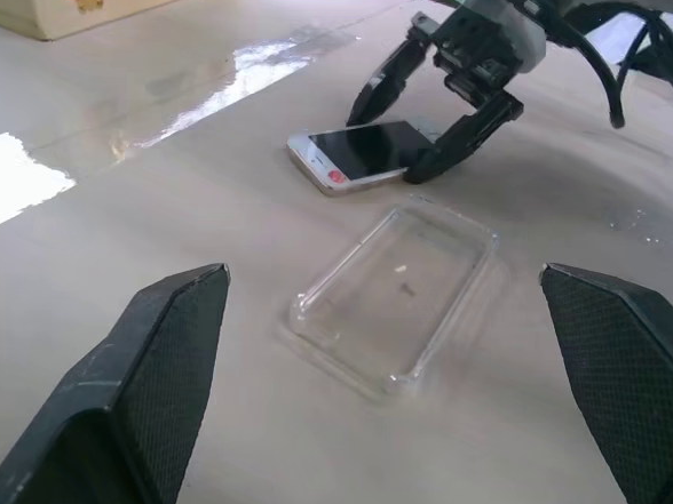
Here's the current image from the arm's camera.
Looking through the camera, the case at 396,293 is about 20.5 centimeters away.
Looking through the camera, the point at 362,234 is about 23.2 centimeters away.
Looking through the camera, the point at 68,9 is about 33.9 centimeters away.
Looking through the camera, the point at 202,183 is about 23.9 centimeters away.
